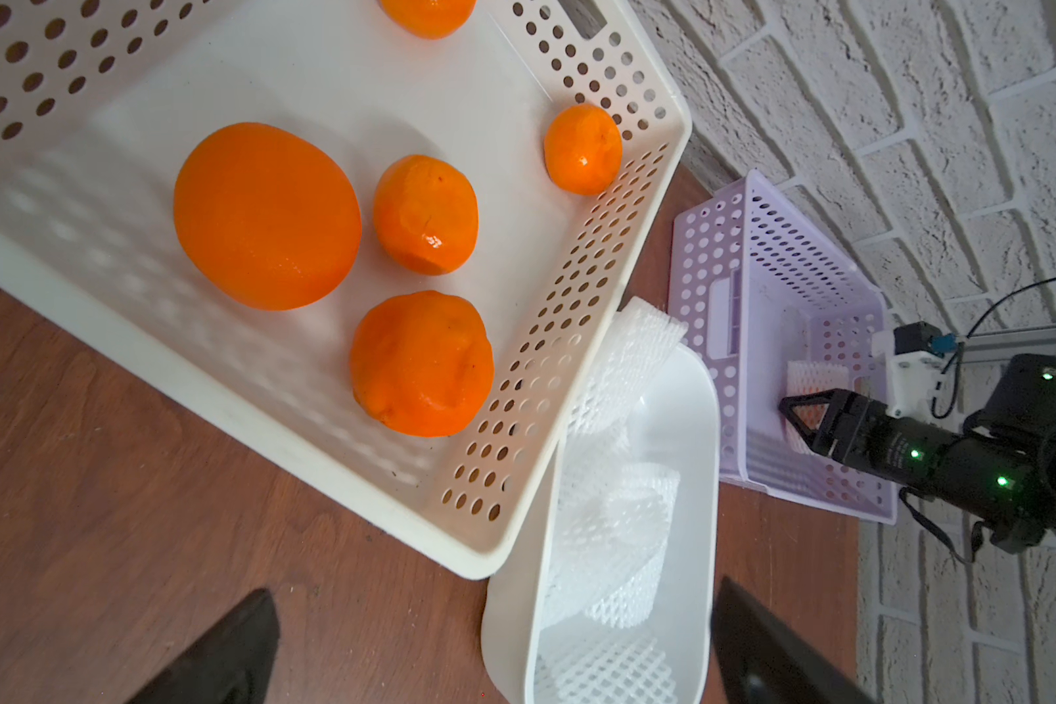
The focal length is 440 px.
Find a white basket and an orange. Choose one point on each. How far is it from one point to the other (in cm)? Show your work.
White basket: pixel (265, 38), depth ≈ 24.4 cm
Orange: pixel (269, 227), depth ≈ 18.5 cm
Gap across the image ≈ 11.8 cm
Depth gap = 24.4 − 18.5 = 5.9 cm
Straight-line distance = √(gap across the image² + depth gap²) = √(11.8² + 5.9²) = 13.2 cm
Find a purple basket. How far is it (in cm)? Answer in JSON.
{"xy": [773, 298], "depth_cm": 54.8}
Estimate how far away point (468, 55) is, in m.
0.32
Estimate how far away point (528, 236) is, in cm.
33.4
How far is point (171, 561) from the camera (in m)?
0.20
